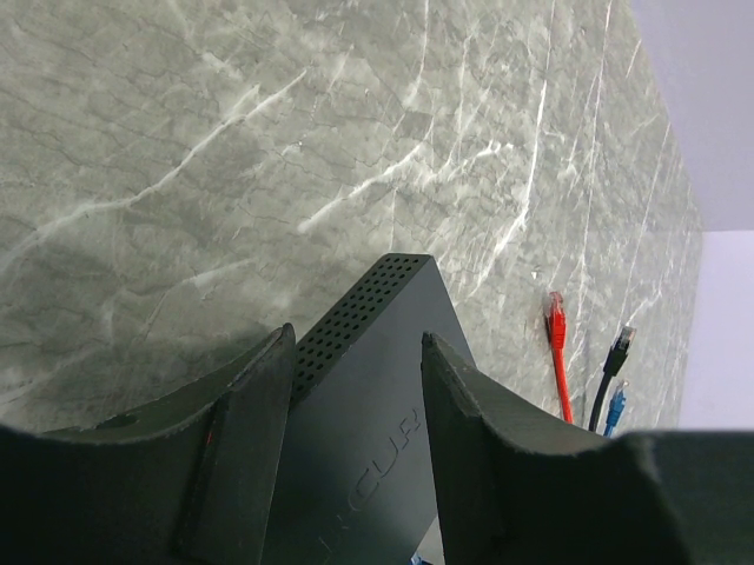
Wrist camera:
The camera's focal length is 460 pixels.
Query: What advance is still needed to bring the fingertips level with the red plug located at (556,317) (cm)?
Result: ~11.2 centimeters.
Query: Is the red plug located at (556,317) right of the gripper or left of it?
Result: Right.
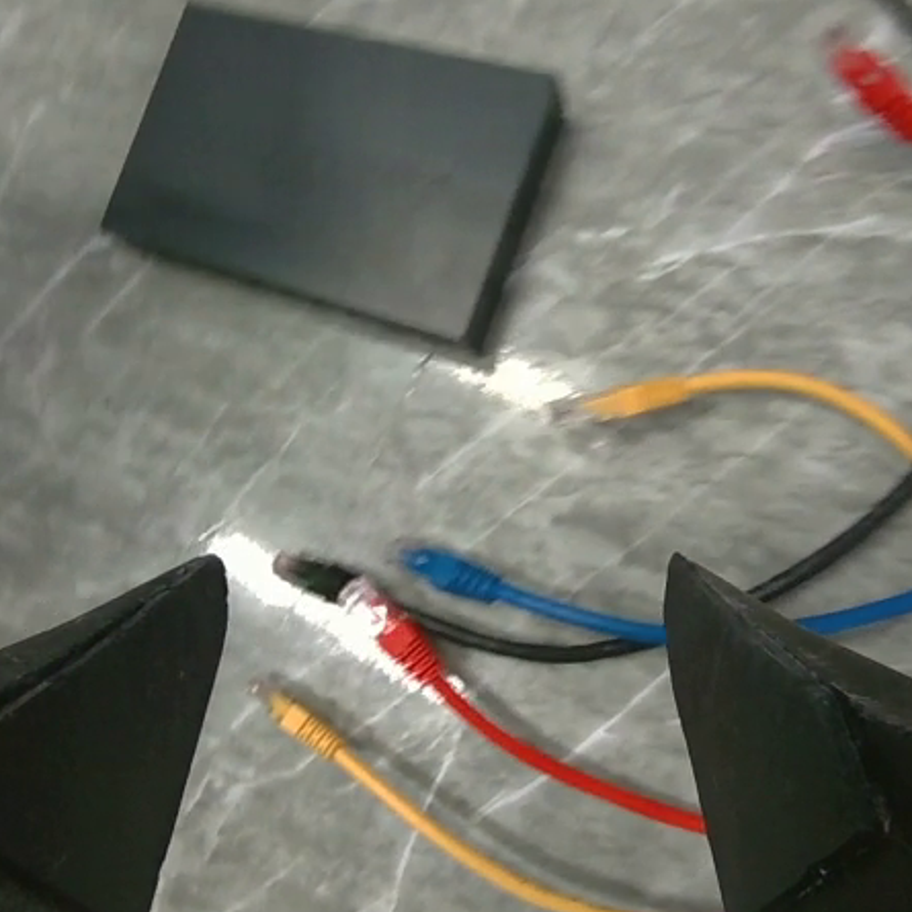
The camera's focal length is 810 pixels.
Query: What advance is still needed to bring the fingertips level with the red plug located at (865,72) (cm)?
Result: ~17.5 centimeters.
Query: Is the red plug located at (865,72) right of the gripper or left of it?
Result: Right.
